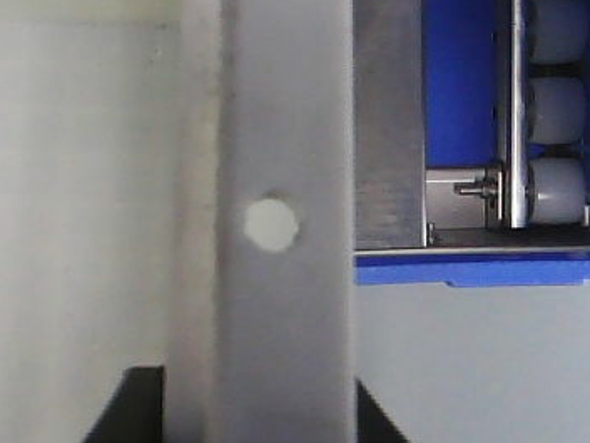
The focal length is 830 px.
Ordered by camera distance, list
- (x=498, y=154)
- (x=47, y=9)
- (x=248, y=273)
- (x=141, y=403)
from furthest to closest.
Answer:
(x=498, y=154)
(x=47, y=9)
(x=141, y=403)
(x=248, y=273)

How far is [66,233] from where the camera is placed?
0.30m

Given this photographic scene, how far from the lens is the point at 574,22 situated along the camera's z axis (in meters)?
0.38

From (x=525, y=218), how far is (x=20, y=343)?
225 mm

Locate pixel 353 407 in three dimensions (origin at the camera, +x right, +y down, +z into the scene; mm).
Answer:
(6, 19, 88)

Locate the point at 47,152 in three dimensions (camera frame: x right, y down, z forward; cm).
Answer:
(-9.2, -2.5, 30.2)

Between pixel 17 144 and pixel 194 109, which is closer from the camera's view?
pixel 194 109

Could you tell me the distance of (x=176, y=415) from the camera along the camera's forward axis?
0.10 meters

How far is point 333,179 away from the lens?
0.289ft

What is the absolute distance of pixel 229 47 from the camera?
8.9 cm

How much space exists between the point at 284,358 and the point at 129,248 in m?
0.23

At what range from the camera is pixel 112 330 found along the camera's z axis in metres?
0.30

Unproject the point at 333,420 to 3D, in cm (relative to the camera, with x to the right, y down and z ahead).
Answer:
(0.4, 2.1, 8.7)

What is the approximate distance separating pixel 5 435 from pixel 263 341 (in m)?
0.24

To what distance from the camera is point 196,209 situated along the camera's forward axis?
91mm

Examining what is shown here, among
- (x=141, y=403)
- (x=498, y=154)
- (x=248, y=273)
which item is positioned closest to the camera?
(x=248, y=273)

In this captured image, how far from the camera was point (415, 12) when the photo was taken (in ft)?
1.13

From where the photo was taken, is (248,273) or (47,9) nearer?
(248,273)

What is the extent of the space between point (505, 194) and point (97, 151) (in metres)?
0.19

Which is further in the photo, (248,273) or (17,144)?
(17,144)

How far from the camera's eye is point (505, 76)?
39.1 cm

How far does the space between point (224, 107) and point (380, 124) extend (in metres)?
0.26

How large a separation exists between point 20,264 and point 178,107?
8.3cm
